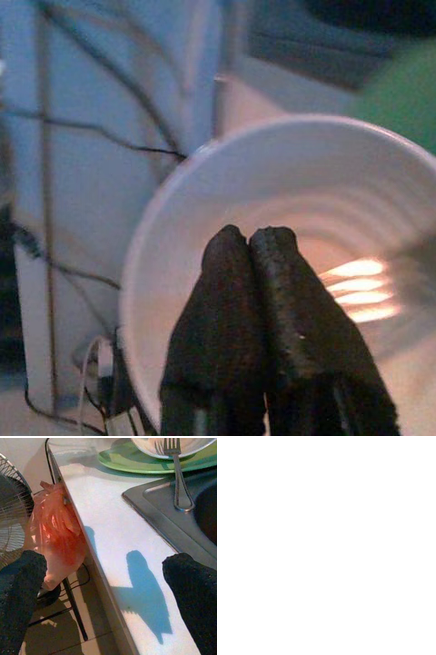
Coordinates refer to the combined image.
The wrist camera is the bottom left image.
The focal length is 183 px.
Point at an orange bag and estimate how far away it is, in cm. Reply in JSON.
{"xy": [58, 530], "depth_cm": 48.7}
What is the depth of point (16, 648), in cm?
6.8
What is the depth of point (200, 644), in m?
0.073
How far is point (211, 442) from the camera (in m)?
0.257
